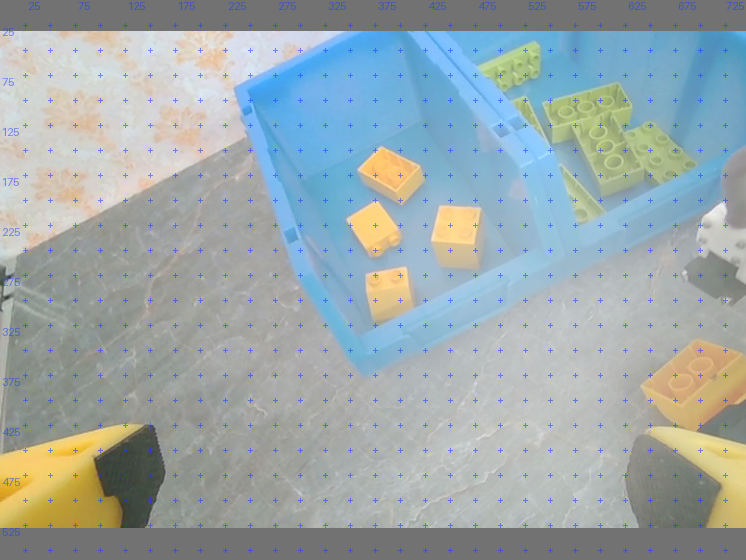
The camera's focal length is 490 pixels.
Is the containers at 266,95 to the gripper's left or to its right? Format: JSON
{"answer": "left"}
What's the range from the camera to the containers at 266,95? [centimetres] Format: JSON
{"answer_cm": 39.3}
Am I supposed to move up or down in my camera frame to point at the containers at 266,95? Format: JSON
{"answer": "up"}
